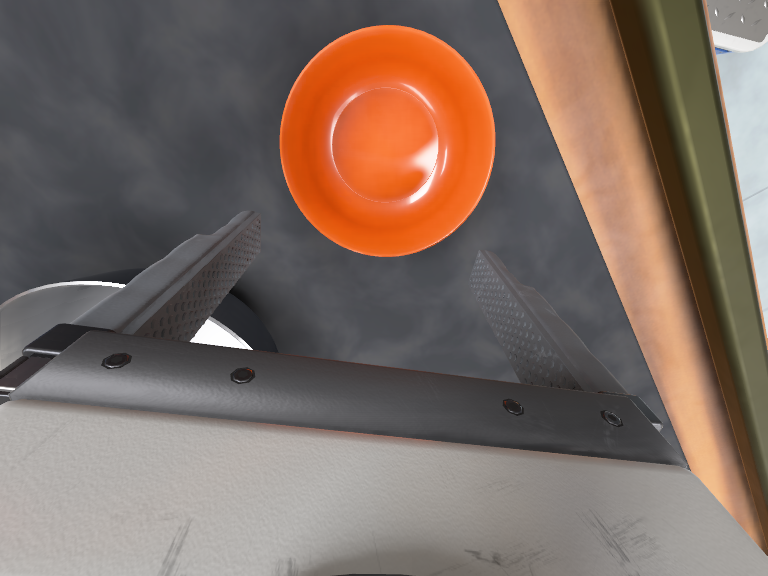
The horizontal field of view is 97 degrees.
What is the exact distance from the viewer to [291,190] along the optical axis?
0.19 meters

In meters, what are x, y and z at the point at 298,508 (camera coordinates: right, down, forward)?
(-0.012, 0.031, 0.049)

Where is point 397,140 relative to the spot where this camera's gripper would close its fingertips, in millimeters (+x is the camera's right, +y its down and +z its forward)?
(17, -71, 12)

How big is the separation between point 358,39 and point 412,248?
4.27 inches

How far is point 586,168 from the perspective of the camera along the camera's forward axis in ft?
0.80

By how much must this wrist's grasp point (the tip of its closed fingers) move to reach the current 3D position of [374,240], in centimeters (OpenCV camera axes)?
(0.2, -0.7, 1.1)

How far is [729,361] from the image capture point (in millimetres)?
295

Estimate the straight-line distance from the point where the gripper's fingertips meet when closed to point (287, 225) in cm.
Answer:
7.9

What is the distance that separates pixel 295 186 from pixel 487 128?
108 millimetres

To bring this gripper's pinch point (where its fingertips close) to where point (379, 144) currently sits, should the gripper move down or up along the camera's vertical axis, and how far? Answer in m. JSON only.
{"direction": "up", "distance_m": 0.069}

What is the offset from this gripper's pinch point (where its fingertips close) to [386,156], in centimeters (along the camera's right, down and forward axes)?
(1.0, -6.3, 1.6)

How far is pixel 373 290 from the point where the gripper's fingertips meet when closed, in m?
0.07

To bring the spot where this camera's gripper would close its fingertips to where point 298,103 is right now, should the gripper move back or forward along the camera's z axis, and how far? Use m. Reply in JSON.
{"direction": "back", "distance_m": 0.030}

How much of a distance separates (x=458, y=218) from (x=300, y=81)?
0.11m

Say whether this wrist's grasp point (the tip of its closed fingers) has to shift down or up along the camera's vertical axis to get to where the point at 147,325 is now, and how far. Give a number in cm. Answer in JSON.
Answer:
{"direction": "down", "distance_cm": 3.3}

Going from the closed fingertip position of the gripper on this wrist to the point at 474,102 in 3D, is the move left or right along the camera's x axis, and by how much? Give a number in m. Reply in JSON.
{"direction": "right", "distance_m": 0.056}

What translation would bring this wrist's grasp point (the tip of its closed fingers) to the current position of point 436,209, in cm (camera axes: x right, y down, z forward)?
(4.2, -2.8, 1.7)

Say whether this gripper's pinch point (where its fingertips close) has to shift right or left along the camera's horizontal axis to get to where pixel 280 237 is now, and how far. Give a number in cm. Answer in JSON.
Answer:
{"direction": "left", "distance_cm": 6.9}

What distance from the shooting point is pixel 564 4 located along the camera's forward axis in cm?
20.1

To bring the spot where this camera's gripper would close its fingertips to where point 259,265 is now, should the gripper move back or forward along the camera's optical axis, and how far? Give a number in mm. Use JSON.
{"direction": "forward", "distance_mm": 57}
